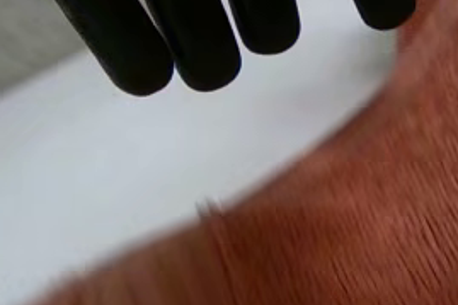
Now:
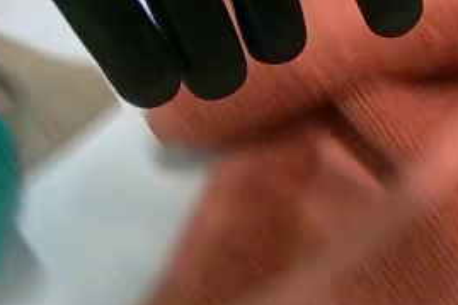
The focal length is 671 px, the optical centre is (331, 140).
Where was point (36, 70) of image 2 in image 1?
out of view
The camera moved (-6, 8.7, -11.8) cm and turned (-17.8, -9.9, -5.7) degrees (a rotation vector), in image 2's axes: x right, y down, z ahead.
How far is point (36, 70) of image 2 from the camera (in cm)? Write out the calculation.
In image 1: out of view, so can't triangulate
Depth by eye ≈ 29.5 cm
